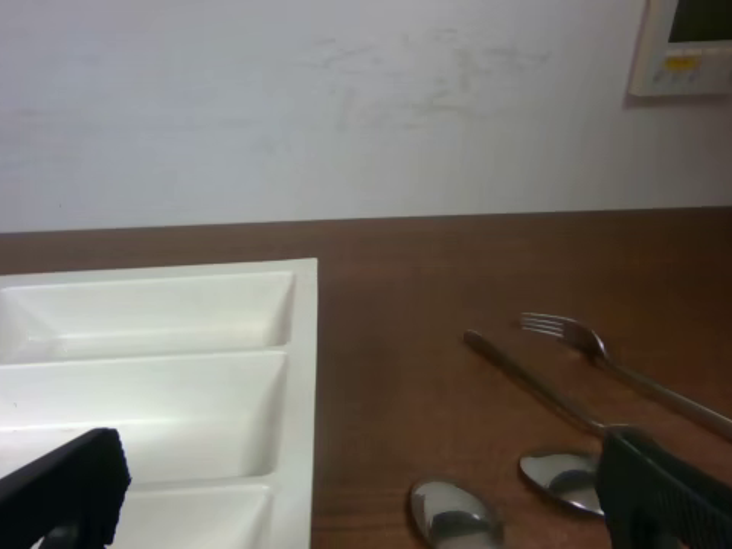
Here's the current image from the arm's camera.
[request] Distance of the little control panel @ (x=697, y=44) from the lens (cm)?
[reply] About 52.4 centimetres from the camera.
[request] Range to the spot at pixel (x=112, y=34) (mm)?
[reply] Looks like 516 millimetres.
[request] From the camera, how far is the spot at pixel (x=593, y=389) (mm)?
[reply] It's about 353 millimetres away.
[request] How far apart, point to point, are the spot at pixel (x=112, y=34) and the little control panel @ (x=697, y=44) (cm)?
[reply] roughly 62.1 centimetres
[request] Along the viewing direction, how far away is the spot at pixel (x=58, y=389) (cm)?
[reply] The depth is 31.6 centimetres.
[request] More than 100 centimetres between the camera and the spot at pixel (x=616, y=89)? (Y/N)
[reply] N.
